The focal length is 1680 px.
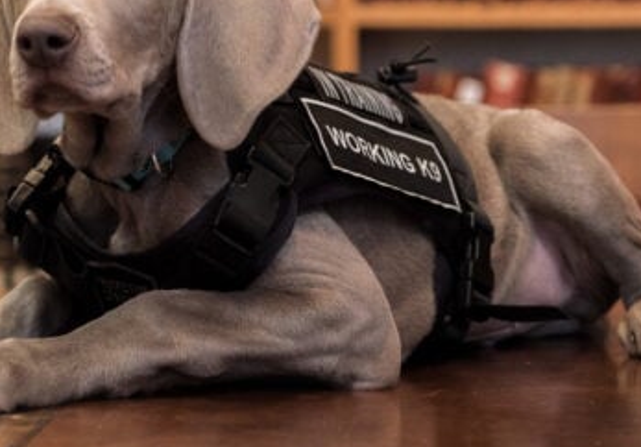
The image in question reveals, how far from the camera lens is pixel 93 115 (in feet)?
4.49

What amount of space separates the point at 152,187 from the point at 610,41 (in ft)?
7.13

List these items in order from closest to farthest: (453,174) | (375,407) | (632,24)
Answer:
(375,407) < (453,174) < (632,24)

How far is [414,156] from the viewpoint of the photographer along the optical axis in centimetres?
149

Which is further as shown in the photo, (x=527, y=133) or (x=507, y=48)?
(x=507, y=48)

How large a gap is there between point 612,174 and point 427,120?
214 millimetres

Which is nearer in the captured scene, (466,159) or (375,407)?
(375,407)

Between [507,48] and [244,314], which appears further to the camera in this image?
[507,48]

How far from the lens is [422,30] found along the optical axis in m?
3.37

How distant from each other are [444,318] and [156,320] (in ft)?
1.11

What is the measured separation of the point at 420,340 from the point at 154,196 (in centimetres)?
29

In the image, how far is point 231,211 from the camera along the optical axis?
132 centimetres

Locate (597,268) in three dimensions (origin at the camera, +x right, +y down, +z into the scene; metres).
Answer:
(0.28, 0.05, 1.71)

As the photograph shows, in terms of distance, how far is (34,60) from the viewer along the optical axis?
1.26 m

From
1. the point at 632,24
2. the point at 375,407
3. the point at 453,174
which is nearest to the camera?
the point at 375,407

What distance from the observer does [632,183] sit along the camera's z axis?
7.27 ft

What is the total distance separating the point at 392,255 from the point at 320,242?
129mm

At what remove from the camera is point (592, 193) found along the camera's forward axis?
1647 mm

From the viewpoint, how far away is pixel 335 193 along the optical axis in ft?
4.80

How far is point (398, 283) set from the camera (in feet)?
4.90

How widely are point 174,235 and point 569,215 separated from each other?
1.58 ft

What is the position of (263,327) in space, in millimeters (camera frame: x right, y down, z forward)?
(-44, 80, 1296)

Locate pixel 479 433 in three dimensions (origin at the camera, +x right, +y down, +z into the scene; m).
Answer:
(0.10, 0.14, 1.09)
